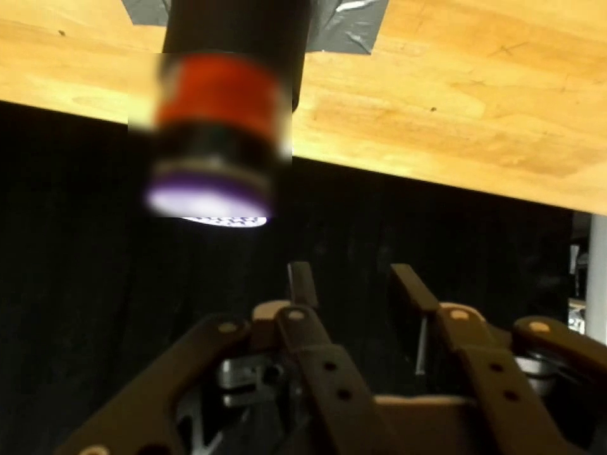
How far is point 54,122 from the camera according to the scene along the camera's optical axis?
0.69m

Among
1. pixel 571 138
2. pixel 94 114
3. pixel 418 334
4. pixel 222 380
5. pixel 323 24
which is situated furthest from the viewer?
pixel 94 114

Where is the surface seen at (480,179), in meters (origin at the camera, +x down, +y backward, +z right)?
(-0.053, -0.531, 0.194)

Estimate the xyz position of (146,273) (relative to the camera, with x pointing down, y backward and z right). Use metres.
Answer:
(0.071, -0.688, -0.239)

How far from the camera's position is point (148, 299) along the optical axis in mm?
683

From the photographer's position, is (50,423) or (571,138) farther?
(50,423)

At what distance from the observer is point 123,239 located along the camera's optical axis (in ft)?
2.26

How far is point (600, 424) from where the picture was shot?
11.1 centimetres

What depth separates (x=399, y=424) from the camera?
0.09m

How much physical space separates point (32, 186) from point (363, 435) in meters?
0.73

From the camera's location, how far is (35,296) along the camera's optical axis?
25.49 inches

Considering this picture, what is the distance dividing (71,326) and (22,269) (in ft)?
0.36

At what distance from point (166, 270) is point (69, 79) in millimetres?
355

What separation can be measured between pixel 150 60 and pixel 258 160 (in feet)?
0.64

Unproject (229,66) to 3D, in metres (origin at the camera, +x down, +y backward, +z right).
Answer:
(-0.078, -0.223, -0.036)

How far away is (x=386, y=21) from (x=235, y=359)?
0.25 metres

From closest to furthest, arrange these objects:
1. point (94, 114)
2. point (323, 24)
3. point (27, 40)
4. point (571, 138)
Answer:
point (323, 24)
point (27, 40)
point (571, 138)
point (94, 114)

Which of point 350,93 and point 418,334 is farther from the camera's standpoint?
point 350,93

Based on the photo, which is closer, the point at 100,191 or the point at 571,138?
the point at 571,138

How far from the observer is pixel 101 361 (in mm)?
653

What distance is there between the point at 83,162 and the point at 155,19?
0.46m

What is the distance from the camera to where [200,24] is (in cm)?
22.8

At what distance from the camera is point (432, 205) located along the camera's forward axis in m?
0.78
